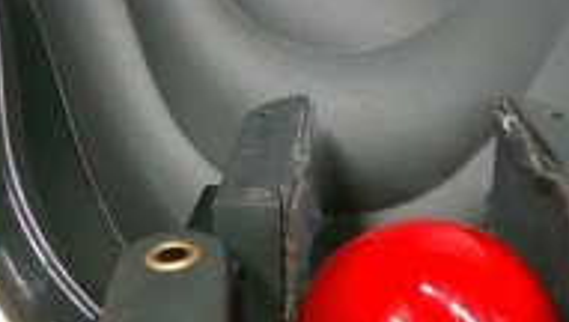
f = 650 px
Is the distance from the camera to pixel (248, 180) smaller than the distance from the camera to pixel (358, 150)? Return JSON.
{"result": true}
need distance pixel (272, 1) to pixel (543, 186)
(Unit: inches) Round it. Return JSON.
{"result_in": 4}
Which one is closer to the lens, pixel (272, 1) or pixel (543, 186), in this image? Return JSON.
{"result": "pixel (543, 186)"}
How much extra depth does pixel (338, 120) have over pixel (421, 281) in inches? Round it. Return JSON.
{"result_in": 3}
